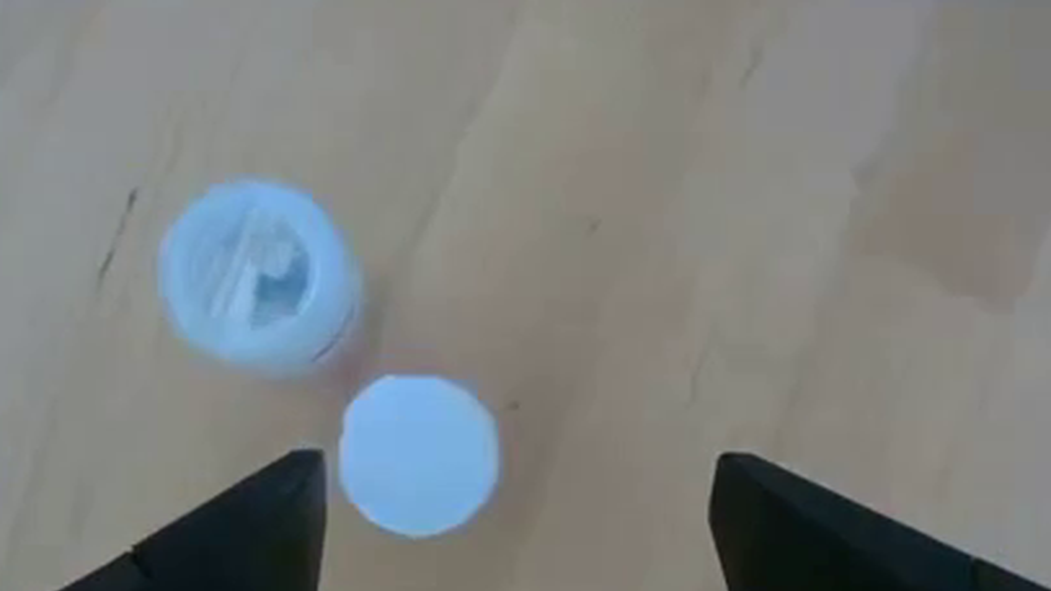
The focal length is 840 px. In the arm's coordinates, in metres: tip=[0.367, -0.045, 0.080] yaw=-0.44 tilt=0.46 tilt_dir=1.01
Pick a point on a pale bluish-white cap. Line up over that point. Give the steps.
Pale bluish-white cap: at (422, 437)
Going straight down, the gripper lands at: (496, 490)
Gap right in the picture ~ -0.012 m
Gap up in the picture ~ 0.009 m
Picture right, in the arm's axes = (cos(yaw), sin(yaw)) = (cos(-0.44), sin(-0.44)) = (0.905, -0.426)
Picture up, in the arm's axes = (-sin(yaw), cos(yaw)) = (0.426, 0.905)
Move = gap right * picture right + gap up * picture up = -0.012 * (0.905, -0.426) + 0.009 * (0.426, 0.905) = (-0.007, 0.013) m
Goal = tip + move = (0.367, -0.045) + (-0.007, 0.013) = (0.360, -0.032) m
Length of the move = sqrt((-0.007)**2 + 0.013**2) = 0.015 m
Lined up already (within 0.02 m)? 0.015 < 0.02, so yes
